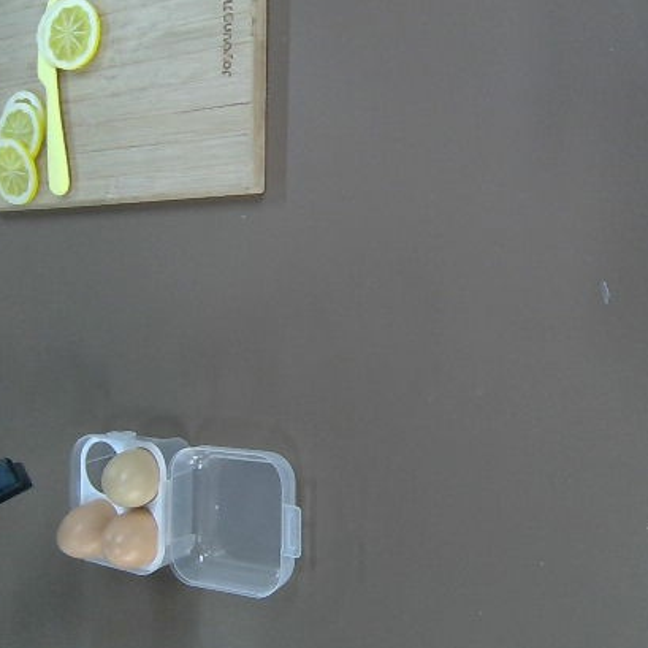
The physical width of the egg at (130, 482) comes out to 4.0 cm.
Measured from the camera, the egg at (130, 482) is 53.6 cm away.
